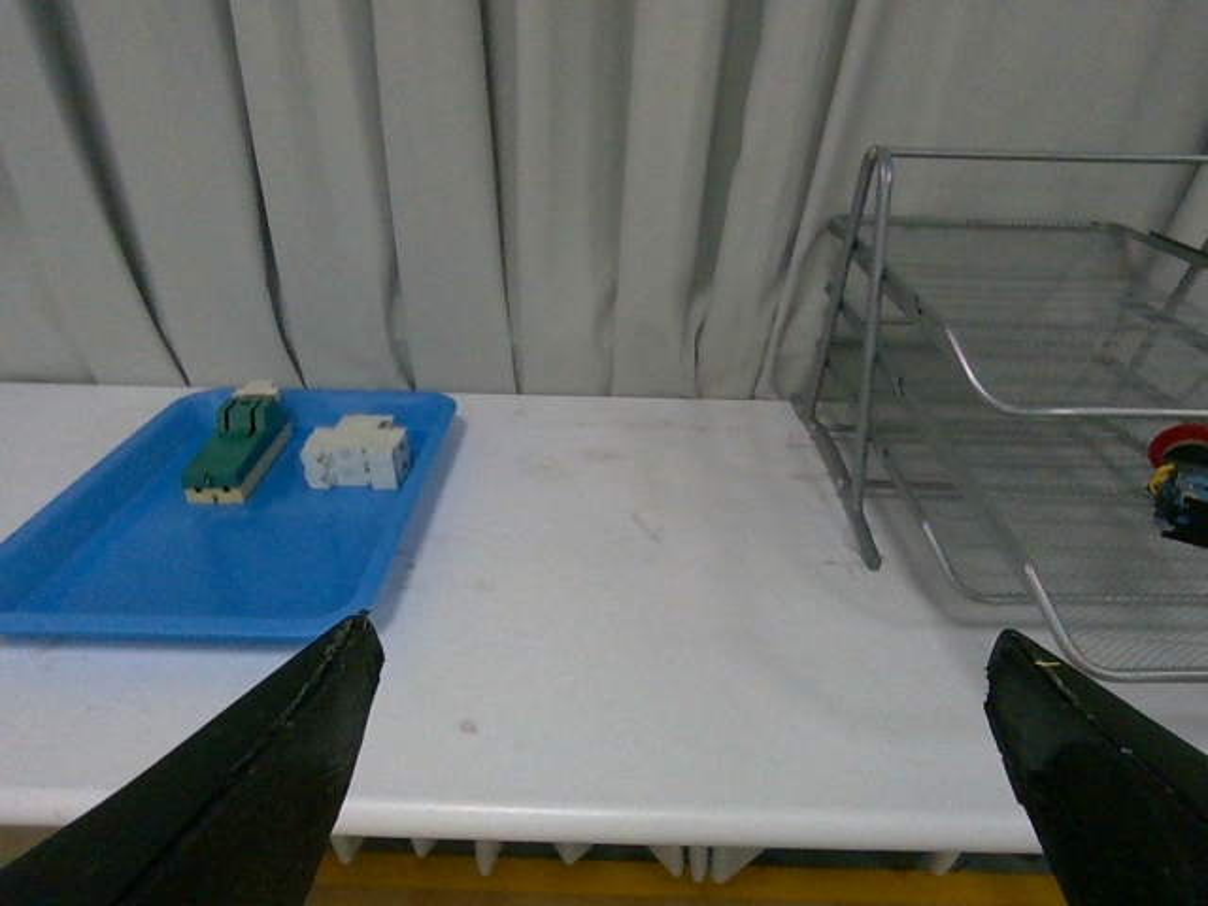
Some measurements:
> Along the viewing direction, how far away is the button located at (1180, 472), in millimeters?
411 mm or so.
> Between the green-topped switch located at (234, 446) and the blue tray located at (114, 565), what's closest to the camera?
The nearer one is the blue tray.
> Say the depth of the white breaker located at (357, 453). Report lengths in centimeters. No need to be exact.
The camera is 60 cm from the white breaker located at (357, 453).
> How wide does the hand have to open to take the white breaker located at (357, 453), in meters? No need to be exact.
Around 0.09 m, I'd say.
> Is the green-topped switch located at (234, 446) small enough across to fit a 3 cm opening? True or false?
False.
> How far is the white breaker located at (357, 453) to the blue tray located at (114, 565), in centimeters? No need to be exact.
approx 19 cm
